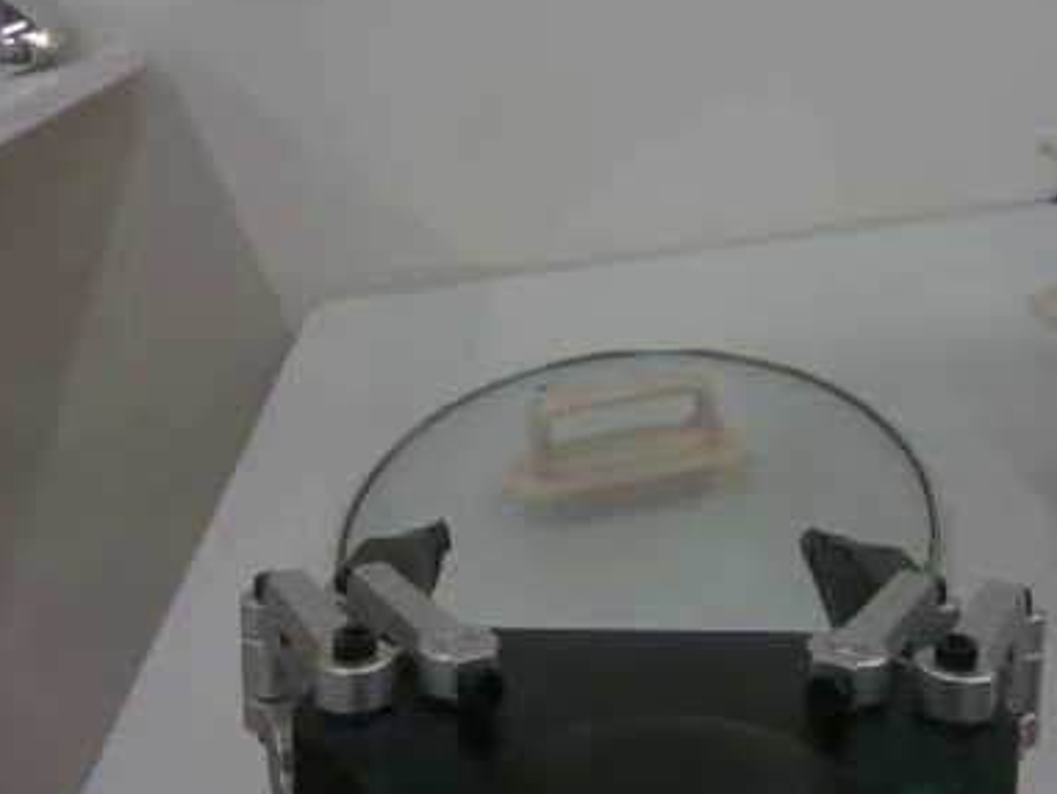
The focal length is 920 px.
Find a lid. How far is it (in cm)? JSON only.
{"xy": [631, 473], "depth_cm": 41.8}
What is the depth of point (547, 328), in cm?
61.7
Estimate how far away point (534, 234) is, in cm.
69.7
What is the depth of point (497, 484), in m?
0.470
